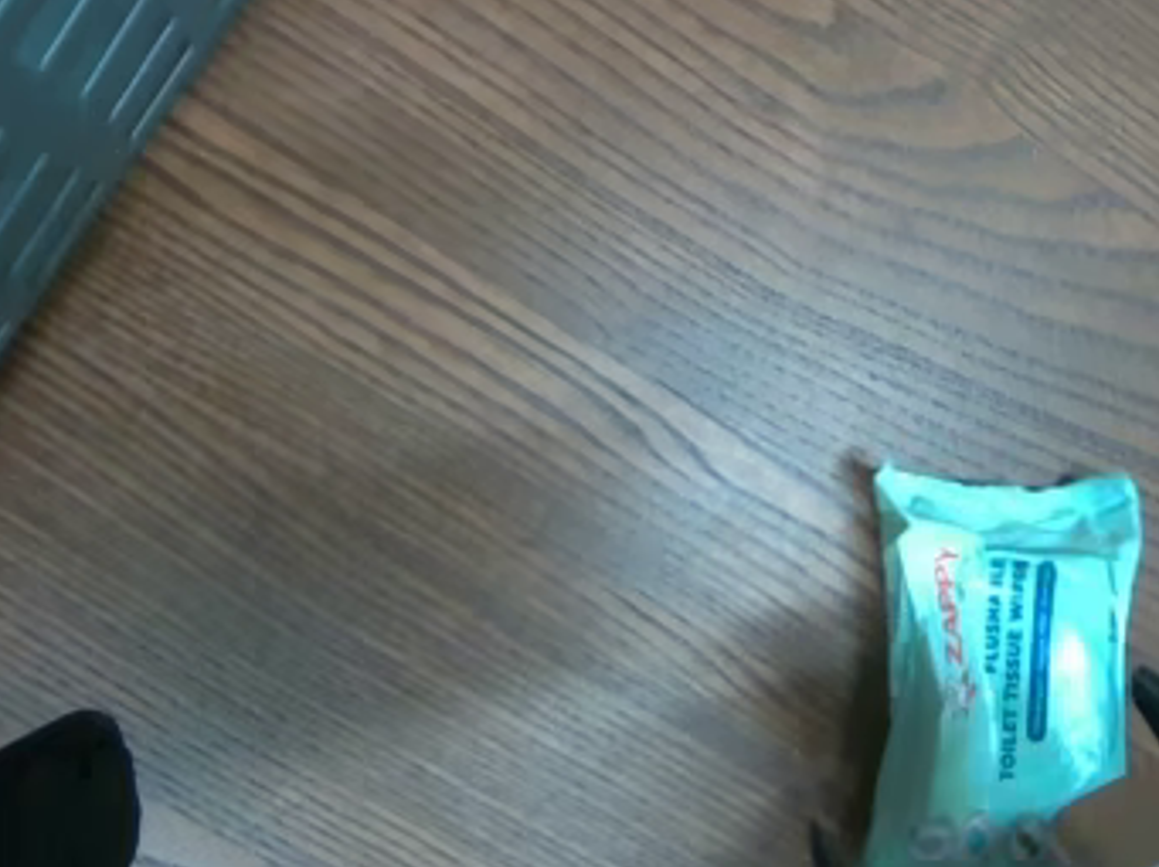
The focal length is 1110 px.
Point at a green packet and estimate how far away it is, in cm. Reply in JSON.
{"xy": [1011, 555], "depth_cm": 30.4}
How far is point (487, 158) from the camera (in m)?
0.300
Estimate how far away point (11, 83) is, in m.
0.169
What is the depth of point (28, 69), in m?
0.173
